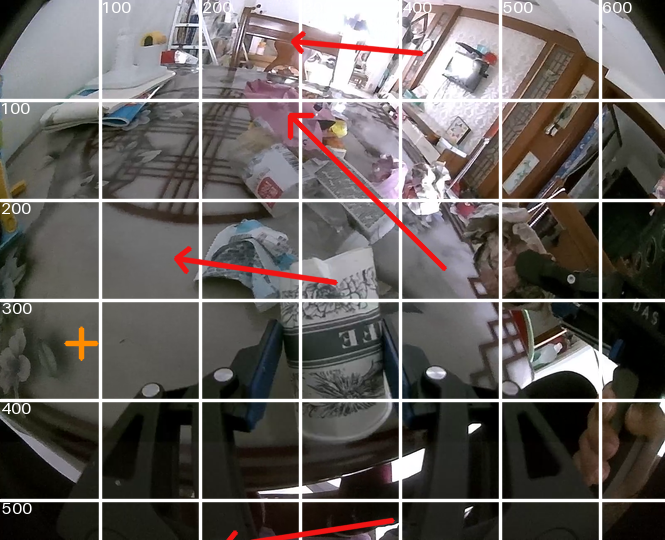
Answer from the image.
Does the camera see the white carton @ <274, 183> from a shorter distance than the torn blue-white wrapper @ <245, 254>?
nope
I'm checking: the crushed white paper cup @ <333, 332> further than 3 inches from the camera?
yep
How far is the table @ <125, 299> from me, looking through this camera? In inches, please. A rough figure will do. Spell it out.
six inches
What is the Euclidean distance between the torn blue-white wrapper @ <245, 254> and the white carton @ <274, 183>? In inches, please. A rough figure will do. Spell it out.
three inches
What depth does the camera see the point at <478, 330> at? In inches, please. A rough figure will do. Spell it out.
eleven inches
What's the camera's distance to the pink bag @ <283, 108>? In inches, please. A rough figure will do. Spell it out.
nine inches
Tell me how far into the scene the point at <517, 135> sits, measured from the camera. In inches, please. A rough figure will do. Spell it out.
sixty-nine inches
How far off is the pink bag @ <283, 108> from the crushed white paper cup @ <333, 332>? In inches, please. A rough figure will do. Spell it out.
ten inches
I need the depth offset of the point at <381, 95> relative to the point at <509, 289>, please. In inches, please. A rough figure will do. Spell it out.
one hundred forty-four inches
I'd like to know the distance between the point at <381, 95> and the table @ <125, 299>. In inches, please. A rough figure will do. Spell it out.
one hundred ninety inches
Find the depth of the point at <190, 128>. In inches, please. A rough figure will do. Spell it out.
twelve inches
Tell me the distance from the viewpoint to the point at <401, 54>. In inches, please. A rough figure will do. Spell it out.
one hundred thirty-eight inches
